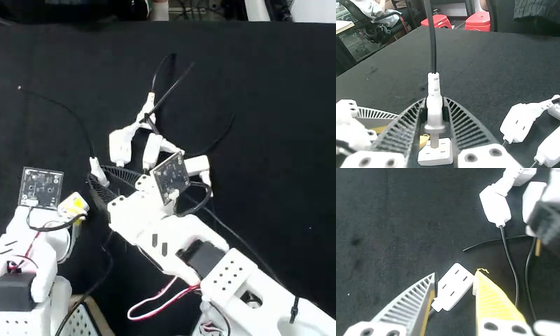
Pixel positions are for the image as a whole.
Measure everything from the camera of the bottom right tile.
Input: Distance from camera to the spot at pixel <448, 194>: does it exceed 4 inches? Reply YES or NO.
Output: YES.
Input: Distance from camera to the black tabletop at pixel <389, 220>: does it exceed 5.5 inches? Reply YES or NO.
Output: YES.
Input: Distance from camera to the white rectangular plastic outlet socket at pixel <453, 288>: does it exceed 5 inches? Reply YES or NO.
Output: YES.
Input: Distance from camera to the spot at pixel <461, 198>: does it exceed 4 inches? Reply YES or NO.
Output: YES.
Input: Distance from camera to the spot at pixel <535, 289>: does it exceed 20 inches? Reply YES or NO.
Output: NO.
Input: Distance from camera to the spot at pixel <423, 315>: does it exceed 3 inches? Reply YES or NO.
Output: YES.
